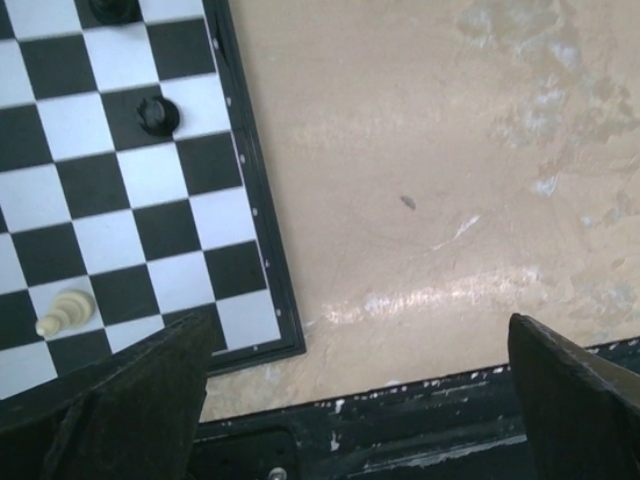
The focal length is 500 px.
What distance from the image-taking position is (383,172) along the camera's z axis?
36.3cm

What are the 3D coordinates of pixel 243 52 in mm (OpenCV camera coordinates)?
(-50, -126, 345)

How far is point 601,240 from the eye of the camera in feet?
1.258

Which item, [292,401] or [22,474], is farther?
[292,401]

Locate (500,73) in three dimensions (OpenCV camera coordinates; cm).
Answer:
(13.5, -12.5, 35.9)

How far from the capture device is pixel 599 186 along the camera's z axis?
377 millimetres

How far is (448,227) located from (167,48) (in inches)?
8.87

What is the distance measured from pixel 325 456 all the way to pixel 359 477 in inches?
1.28

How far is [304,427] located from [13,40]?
314 mm

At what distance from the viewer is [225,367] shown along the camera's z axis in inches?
13.88

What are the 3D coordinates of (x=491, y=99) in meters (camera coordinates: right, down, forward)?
(0.129, -0.106, 0.361)

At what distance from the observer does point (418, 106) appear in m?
0.358

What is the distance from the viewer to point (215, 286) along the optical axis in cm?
34.4

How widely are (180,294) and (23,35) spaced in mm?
177

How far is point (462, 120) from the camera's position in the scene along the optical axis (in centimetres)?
36.2

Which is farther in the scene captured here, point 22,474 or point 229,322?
point 229,322

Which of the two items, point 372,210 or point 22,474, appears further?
point 372,210

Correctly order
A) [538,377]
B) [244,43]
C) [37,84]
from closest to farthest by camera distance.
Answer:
[538,377], [37,84], [244,43]

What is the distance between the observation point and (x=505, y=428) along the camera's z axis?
0.394m

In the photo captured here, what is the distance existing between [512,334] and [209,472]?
0.308 m

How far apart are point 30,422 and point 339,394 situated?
1.060 feet

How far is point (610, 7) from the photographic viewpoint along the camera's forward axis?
35.8cm

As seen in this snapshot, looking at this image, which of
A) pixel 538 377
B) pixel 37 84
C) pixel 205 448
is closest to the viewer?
pixel 538 377
